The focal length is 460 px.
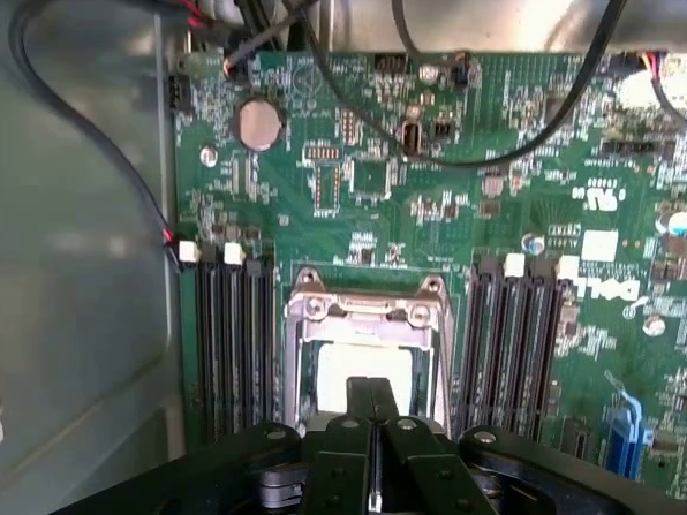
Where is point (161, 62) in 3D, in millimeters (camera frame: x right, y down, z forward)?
(-78, -83, 192)

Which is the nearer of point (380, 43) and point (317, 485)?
point (317, 485)

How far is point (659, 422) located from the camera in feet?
0.661

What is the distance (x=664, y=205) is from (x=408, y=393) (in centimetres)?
13.2

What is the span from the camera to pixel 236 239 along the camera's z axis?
209 mm

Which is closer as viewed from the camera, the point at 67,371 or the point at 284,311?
the point at 67,371

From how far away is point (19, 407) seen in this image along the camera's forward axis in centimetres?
12.8

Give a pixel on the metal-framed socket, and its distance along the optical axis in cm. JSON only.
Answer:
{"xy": [362, 317], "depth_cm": 20.3}

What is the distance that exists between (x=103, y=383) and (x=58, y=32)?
0.120 m

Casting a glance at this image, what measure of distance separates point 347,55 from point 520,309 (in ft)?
0.427

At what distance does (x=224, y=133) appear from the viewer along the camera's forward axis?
0.663 ft

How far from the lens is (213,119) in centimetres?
20.1

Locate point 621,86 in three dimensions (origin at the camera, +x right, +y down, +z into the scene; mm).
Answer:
(109, -67, 179)

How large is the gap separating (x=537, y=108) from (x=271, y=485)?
0.169m

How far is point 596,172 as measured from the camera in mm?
186

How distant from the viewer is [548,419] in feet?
0.681

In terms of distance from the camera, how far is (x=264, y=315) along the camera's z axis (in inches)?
8.34

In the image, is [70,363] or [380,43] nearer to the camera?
[70,363]

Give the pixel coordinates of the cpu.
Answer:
[346, 373]
